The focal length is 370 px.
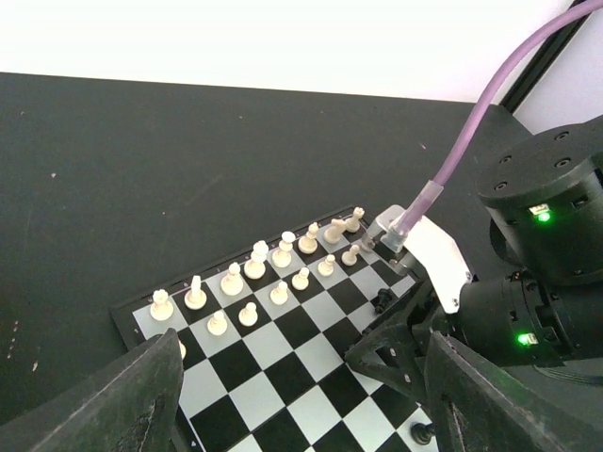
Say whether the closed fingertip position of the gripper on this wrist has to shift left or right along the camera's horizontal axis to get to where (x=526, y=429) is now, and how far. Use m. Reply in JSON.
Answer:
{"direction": "right", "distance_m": 0.033}

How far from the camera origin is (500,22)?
0.673 m

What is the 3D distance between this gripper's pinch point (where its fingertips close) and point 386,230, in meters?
0.160

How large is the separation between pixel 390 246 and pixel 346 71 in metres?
0.508

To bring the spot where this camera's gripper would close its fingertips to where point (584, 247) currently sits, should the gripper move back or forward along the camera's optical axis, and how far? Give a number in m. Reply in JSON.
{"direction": "forward", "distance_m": 0.068}

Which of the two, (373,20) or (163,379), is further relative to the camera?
(373,20)

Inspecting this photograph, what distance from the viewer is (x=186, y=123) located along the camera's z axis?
19.36 inches

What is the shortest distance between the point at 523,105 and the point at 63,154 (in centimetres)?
88.5

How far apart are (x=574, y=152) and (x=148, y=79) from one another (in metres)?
0.572

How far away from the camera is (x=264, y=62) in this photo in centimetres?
59.8

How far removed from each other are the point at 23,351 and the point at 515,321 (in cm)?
33.9

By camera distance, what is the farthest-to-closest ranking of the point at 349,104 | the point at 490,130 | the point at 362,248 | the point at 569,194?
the point at 490,130 → the point at 349,104 → the point at 362,248 → the point at 569,194

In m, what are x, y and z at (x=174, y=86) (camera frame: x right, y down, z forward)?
(-0.189, -0.210, 0.542)

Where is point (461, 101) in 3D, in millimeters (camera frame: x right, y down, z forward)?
(347, -279, 803)

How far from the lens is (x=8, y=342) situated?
0.274 meters

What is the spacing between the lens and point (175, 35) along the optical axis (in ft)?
1.722

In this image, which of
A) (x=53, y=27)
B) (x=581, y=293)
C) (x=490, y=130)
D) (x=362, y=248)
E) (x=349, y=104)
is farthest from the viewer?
(x=490, y=130)

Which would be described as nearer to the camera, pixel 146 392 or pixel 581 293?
pixel 146 392

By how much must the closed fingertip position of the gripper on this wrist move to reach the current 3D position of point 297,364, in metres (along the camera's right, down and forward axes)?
(-0.005, 0.079, 0.206)

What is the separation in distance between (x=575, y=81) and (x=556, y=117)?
0.232ft

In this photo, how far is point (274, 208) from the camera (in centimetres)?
43.1

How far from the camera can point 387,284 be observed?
1.247 ft

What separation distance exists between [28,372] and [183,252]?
0.493 ft

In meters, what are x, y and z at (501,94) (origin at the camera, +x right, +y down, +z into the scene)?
(0.447, -0.301, 0.822)

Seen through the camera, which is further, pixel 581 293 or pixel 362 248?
pixel 362 248

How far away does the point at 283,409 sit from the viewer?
0.277 meters

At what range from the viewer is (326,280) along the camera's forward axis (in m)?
0.364
